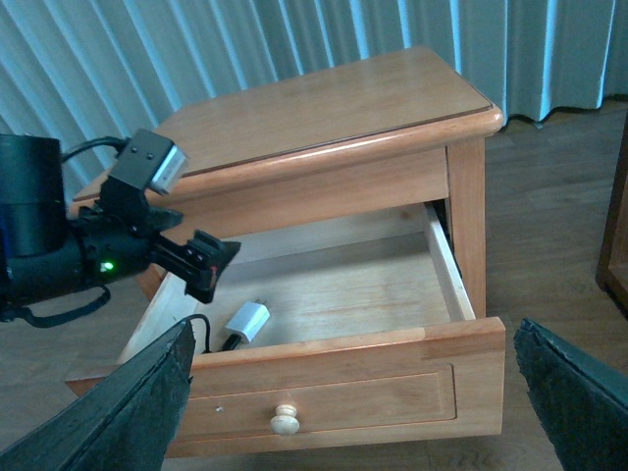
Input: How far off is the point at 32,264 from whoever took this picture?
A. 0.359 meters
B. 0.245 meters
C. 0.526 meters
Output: B.
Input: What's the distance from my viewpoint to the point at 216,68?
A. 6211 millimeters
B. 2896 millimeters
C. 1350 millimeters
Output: C.
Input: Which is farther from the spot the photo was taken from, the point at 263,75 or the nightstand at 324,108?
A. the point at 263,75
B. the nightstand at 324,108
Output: A.
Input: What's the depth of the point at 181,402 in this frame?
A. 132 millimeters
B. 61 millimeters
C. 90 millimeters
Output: C.
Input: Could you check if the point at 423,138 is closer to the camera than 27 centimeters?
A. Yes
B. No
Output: B.
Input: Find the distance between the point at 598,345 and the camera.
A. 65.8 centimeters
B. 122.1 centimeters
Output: A.
